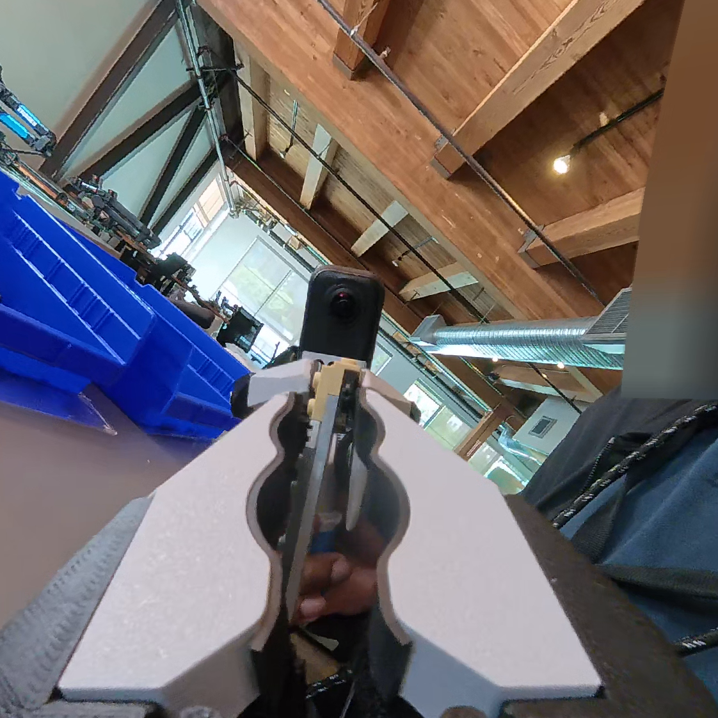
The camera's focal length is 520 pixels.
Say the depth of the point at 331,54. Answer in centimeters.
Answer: 506.7 cm
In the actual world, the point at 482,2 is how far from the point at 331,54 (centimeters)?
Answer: 167.1 cm
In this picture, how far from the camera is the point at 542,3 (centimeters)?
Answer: 348.5 cm
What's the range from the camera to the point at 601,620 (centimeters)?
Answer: 6.8 cm
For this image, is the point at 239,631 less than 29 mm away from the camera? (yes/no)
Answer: No
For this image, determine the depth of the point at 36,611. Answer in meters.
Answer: 0.065 m
